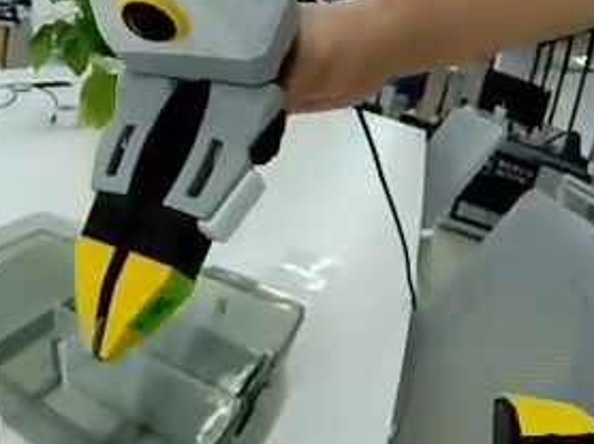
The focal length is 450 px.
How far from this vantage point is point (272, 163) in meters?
0.77

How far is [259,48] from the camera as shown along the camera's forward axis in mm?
163

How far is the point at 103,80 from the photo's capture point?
0.62m

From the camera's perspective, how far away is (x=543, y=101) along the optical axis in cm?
301.1

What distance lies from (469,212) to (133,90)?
3089 mm

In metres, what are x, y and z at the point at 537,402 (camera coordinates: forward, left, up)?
(0.100, -0.064, -0.047)

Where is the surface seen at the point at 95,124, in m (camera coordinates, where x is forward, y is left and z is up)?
(0.654, 0.318, 0.155)

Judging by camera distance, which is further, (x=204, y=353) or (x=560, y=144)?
(x=560, y=144)

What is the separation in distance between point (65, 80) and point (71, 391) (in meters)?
1.07

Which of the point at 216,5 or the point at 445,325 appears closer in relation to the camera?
the point at 216,5

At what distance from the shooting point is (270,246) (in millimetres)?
468

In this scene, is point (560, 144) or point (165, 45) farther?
point (560, 144)

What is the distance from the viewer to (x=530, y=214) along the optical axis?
347 millimetres

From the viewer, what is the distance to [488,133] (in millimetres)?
1144

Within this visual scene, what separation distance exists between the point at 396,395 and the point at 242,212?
0.20m

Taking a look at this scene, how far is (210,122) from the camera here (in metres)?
0.18

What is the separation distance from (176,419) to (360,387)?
14.1 centimetres
